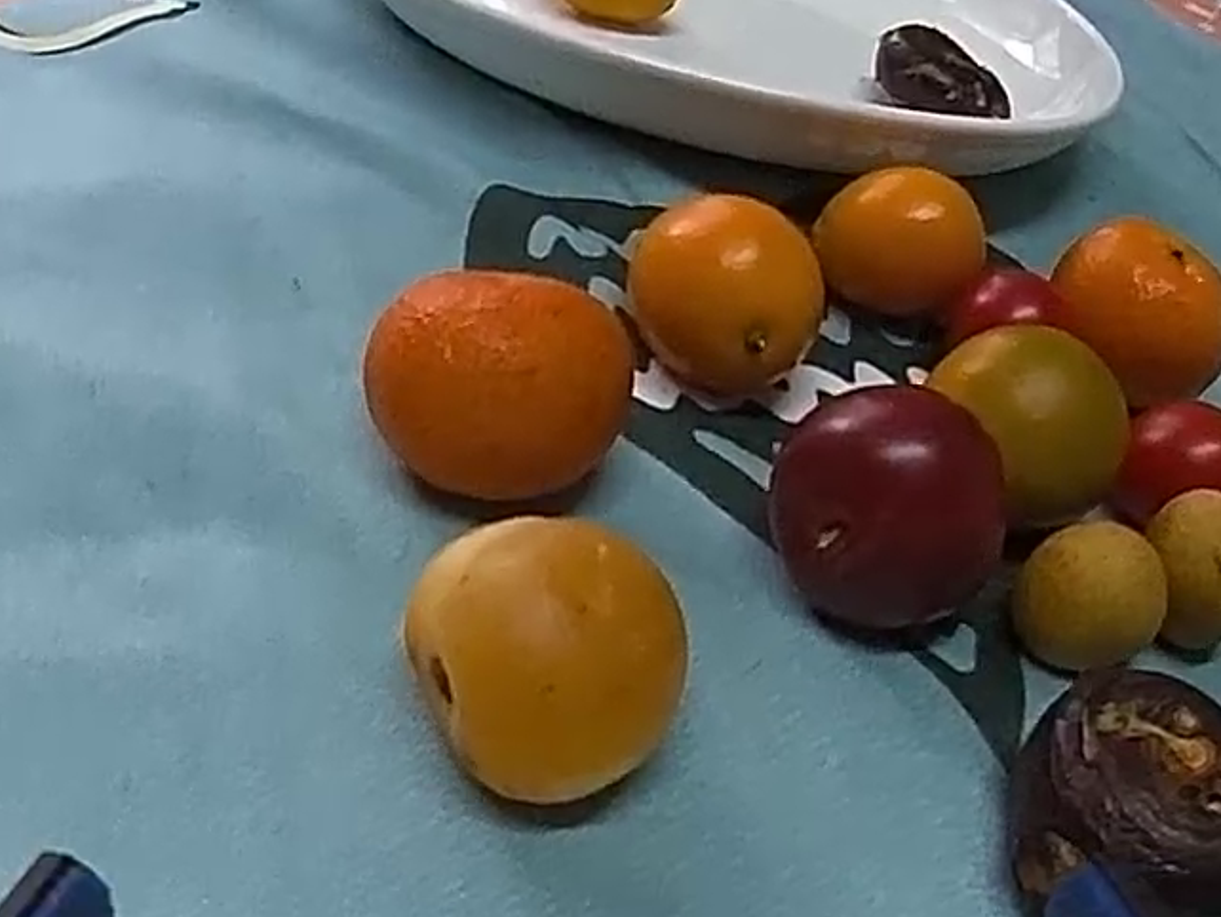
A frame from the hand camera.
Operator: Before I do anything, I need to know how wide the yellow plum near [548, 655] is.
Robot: 4 cm
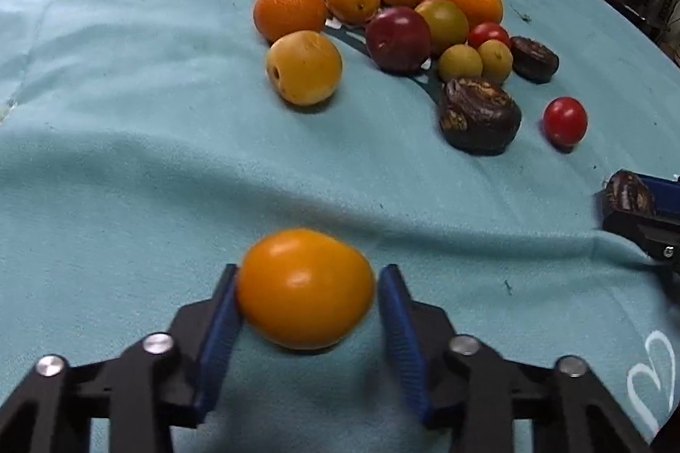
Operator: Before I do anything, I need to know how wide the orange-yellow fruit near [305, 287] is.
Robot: 4 cm
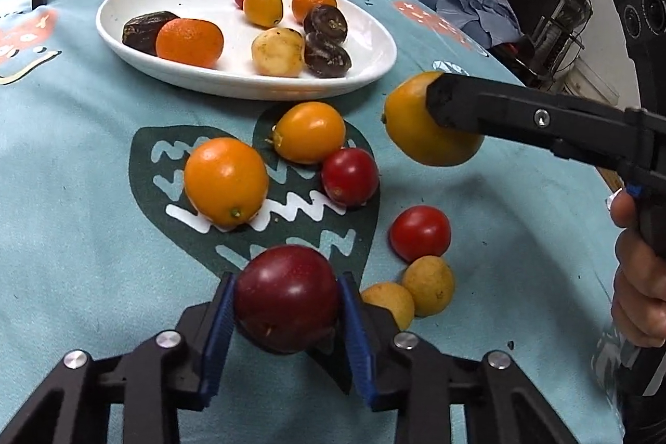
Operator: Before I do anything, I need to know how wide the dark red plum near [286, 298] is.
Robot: 4 cm
